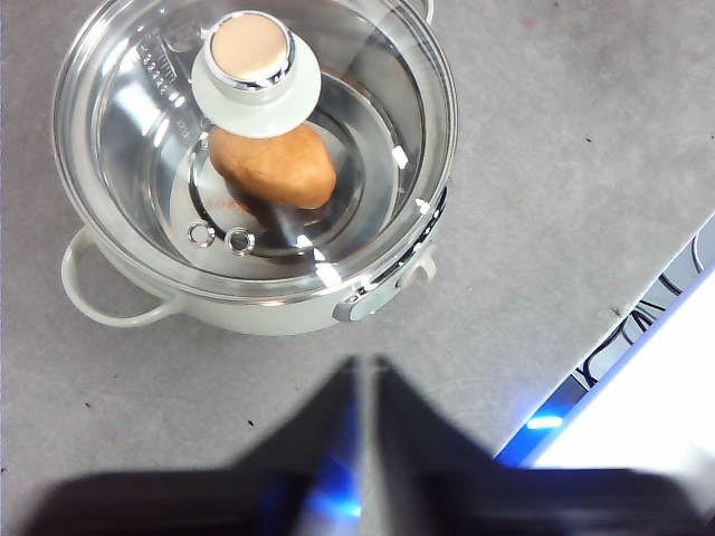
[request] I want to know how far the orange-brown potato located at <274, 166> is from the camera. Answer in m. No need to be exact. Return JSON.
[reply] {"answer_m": 0.34}
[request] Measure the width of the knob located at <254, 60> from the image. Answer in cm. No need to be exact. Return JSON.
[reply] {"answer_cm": 6}
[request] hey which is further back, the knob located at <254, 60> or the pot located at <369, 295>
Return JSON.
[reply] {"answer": "pot"}
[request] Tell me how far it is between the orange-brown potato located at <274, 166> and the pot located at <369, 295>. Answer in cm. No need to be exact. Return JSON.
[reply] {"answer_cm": 11}
